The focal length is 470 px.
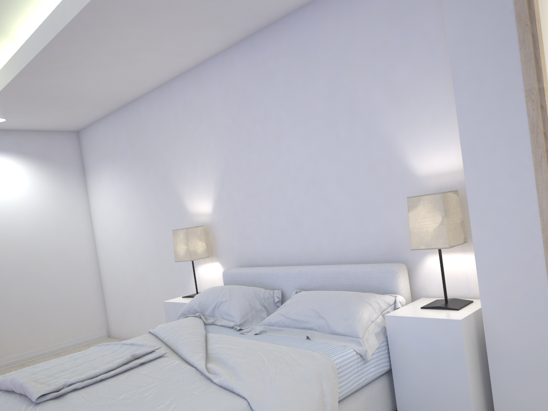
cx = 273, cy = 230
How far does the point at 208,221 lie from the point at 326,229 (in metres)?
1.28

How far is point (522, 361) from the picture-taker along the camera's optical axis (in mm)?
2090

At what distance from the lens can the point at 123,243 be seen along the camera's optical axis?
17.1ft

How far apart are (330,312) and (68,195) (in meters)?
4.10

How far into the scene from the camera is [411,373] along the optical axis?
7.74ft

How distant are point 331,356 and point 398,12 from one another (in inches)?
74.2

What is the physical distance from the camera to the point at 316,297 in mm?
2726

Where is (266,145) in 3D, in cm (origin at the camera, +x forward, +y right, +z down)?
(346, -5, -62)

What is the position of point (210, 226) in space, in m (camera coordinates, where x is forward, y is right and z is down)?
(4.06, -0.54, -0.04)

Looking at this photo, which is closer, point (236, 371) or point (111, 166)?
point (236, 371)

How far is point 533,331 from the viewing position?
2041mm

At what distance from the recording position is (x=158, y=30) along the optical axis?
10.3 feet

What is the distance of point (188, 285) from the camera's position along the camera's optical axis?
4408 millimetres

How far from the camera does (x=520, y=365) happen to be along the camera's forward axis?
210 centimetres

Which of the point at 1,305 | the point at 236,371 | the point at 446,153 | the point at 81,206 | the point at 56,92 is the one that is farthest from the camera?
the point at 81,206

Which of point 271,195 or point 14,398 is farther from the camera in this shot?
point 271,195

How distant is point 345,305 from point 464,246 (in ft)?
2.30

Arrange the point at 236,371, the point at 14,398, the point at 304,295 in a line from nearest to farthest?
the point at 236,371, the point at 14,398, the point at 304,295

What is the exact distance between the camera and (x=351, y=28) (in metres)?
2.84

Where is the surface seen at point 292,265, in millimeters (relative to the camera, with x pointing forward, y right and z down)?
(3427, 134, 247)

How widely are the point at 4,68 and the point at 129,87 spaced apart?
977 mm

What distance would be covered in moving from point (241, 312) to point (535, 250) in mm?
1770

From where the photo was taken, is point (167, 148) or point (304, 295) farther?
point (167, 148)
